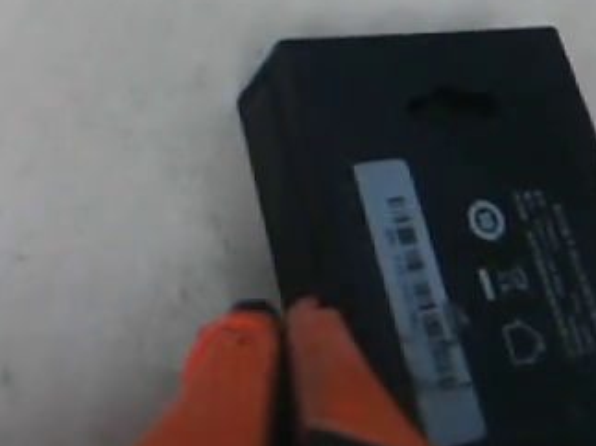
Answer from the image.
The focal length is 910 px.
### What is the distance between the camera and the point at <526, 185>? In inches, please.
5.5 inches

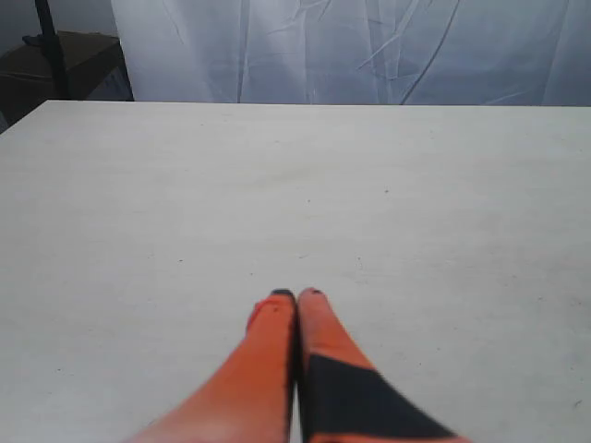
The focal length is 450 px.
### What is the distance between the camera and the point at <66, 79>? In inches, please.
31.3 inches

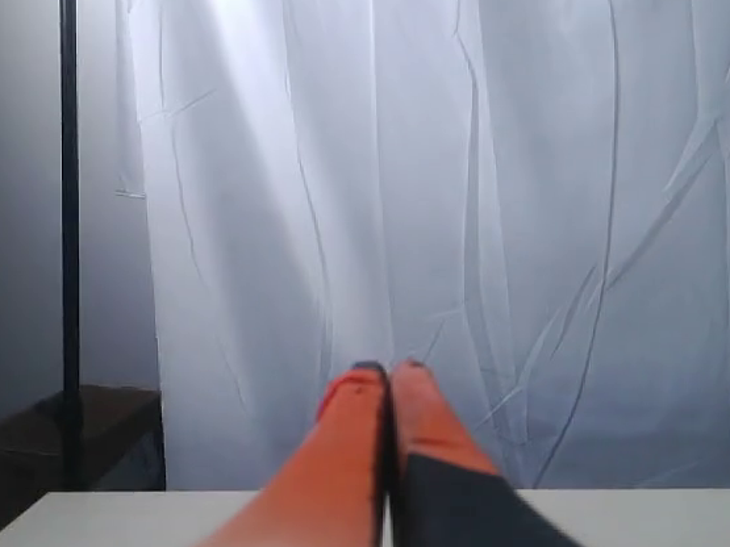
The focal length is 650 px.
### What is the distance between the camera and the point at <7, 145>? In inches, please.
36.9 inches

